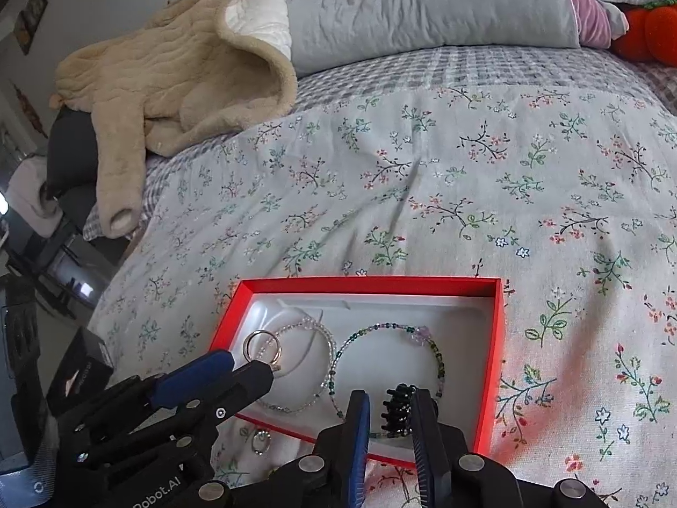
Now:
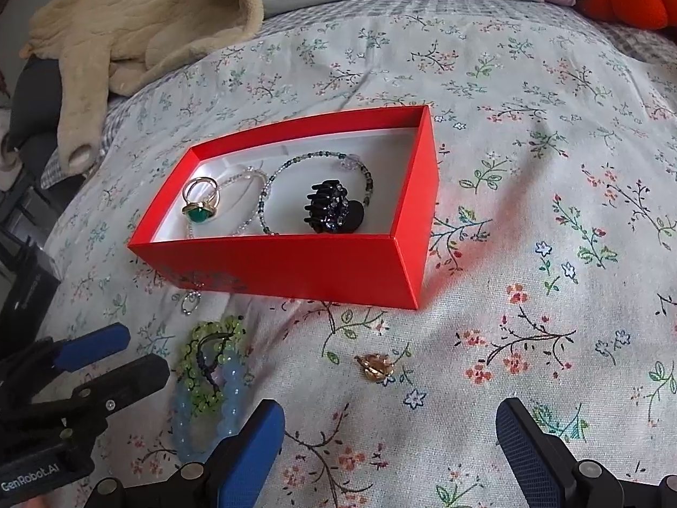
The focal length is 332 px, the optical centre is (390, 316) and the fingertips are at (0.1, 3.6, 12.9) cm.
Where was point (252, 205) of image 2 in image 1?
[319, 373]
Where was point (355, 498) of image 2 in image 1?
out of view
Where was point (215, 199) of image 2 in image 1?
[278, 356]
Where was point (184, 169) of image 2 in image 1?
[238, 303]
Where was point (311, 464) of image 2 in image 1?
out of view
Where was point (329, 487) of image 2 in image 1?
out of view
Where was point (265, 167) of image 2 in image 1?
[326, 320]
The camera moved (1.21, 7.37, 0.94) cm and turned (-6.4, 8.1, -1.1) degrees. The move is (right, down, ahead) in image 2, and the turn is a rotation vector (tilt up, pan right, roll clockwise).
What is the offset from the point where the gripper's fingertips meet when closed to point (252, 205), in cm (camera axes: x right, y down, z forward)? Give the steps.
In image 1: (319, 373)
Lens distortion: too large to triangulate
Estimated depth ≈ 17.1 cm
Right of the camera ≈ -7.9 cm
Down from the camera ≈ -6.4 cm
Offset = (right, down, depth) - fingertips = (-7.9, -6.4, 17.1) - (0.1, 3.6, 12.9) = (-8.0, -10.0, 4.2) cm
Between the fingers? no
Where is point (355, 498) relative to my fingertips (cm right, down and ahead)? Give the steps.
In image 1: out of view, so can't triangulate
Estimated depth ≈ 12.5 cm
Right of the camera ≈ -1.5 cm
Down from the camera ≈ 7.7 cm
Offset = (right, down, depth) - fingertips = (-1.5, 7.7, 12.5) - (0.1, 3.6, 12.9) = (-1.6, 4.1, -0.4) cm
Between the fingers? no
